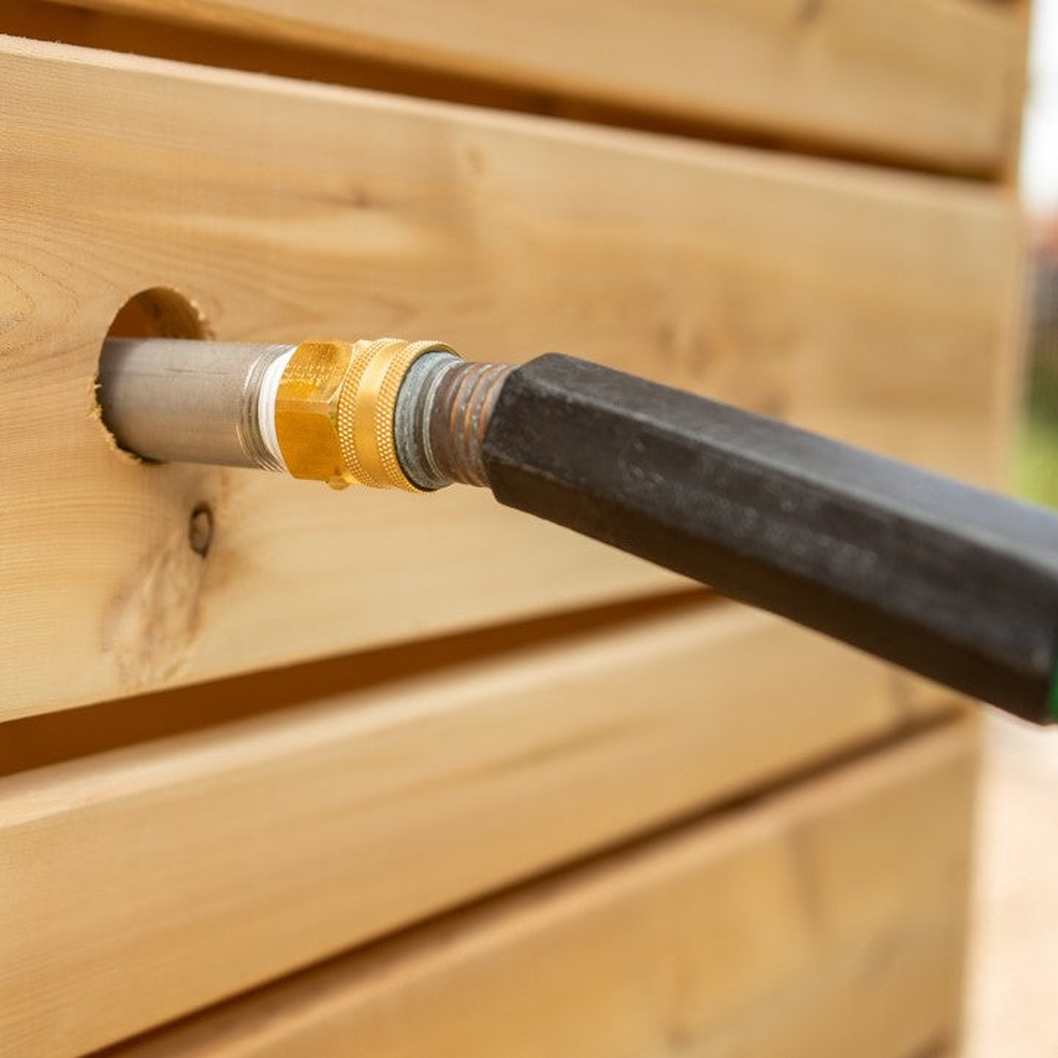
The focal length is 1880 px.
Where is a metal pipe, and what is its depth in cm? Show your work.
Pixel: (188, 399)
Edges: (99, 382), (258, 413)
Span in the image = √((258 − 99)² + (413 − 382)²) = 162 px
True span ≈ 4.3 cm
Depth = focal length × true span ÷ span in the image = 1880 × 4.3 ÷ 162 = 49.9 cm
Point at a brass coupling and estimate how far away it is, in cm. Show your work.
Pixel: (345, 410)
Edges: (317, 480), (376, 339)
Span in the image = √((376 − 317)² + (480 − 339)²) = 153 px
True span ≈ 3.7 cm
Depth = focal length × true span ÷ span in the image = 1880 × 3.7 ÷ 153 = 45.5 cm
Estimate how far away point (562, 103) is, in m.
0.684
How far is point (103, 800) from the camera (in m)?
0.536
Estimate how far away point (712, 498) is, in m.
0.406
